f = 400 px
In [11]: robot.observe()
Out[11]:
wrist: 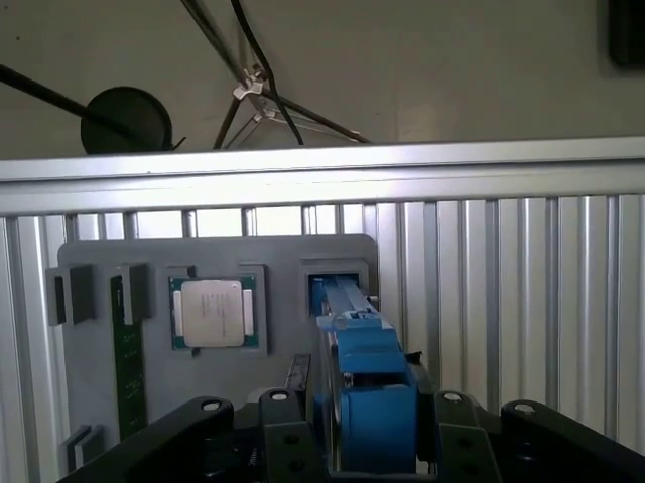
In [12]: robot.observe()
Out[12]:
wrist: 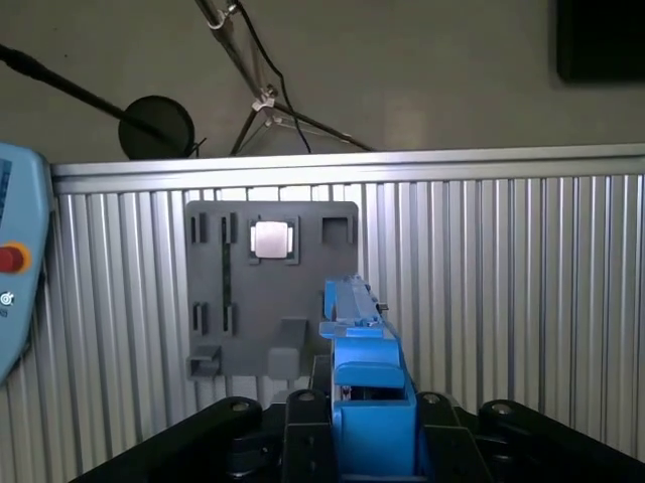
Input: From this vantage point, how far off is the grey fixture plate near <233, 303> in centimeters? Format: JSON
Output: {"value_cm": 48}
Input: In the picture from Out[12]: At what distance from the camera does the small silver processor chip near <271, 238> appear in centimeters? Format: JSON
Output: {"value_cm": 47}
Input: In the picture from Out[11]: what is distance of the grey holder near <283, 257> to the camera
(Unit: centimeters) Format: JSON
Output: {"value_cm": 26}
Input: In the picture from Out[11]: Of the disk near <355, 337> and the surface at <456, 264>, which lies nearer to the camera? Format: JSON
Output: {"value": "disk near <355, 337>"}
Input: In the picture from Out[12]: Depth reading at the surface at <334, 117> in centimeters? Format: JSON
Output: {"value_cm": 126}
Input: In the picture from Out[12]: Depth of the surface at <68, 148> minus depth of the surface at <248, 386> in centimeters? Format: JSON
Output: {"value_cm": 76}
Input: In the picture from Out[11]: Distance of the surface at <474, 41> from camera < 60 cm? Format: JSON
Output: {"value": false}
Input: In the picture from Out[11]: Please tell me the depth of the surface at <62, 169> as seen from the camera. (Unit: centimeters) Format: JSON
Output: {"value_cm": 26}
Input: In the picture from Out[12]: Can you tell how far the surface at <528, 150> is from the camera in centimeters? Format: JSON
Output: {"value_cm": 48}
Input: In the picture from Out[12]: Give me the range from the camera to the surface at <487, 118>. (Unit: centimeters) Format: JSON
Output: {"value_cm": 127}
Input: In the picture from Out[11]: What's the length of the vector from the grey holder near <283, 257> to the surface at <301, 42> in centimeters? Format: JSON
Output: {"value_cm": 95}
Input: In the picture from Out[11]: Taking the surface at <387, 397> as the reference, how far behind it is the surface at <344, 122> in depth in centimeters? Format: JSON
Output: {"value_cm": 93}
